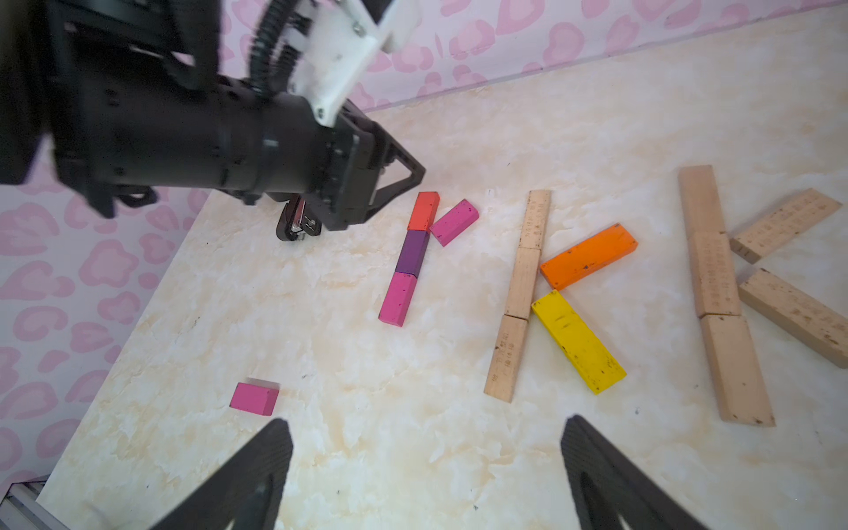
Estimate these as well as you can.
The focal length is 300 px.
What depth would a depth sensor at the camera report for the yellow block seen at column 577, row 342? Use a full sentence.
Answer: The distance between the lens and the yellow block seen at column 577, row 342 is 10.8 inches.
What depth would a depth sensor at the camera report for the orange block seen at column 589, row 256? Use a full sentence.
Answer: The distance between the lens and the orange block seen at column 589, row 256 is 12.0 inches.
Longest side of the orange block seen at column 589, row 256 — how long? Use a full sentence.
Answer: The actual length of the orange block seen at column 589, row 256 is close to 3.6 inches.
